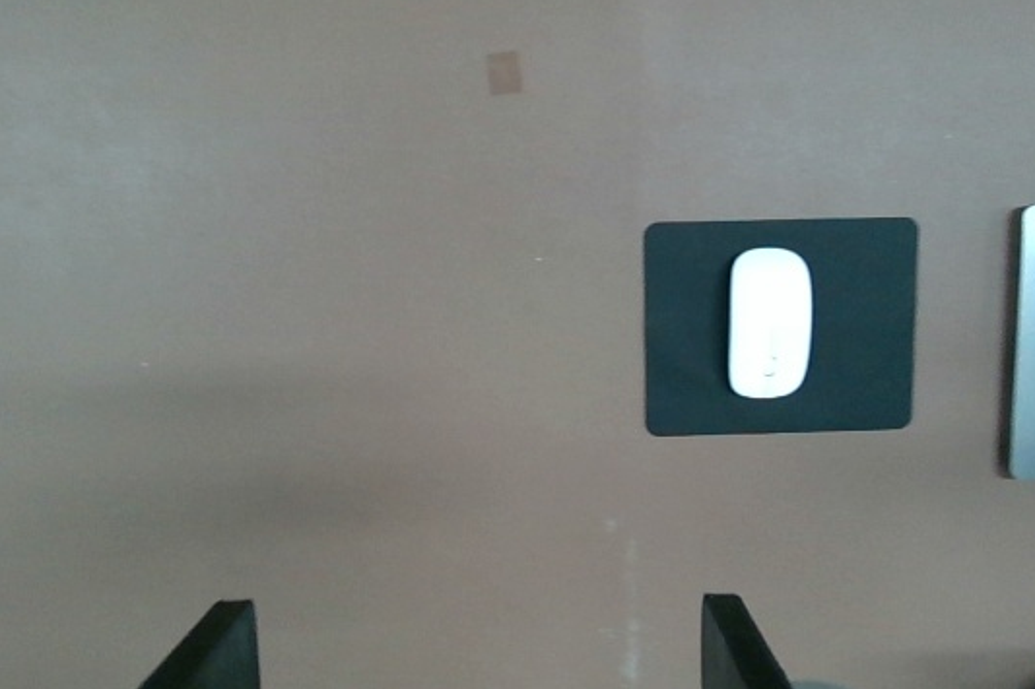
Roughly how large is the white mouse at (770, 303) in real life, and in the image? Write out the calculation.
True size ≈ 11.3 cm
Opposite edges: (768, 399), (772, 249)
Apparent size = sqrt((772 - 768)^2 + (399 - 249)^2) = 150 px
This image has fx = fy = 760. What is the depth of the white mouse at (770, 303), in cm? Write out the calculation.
Depth = focal length * true size / apparent size = 760 * 11.3 / 150 = 57.3 cm
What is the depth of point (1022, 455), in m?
0.579
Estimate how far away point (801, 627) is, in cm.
60.2
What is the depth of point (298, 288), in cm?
55.7
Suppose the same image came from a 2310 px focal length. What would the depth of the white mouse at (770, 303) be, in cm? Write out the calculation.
Depth = focal length * true size / apparent size = 2310 * 11.3 / 150 = 174.0 cm
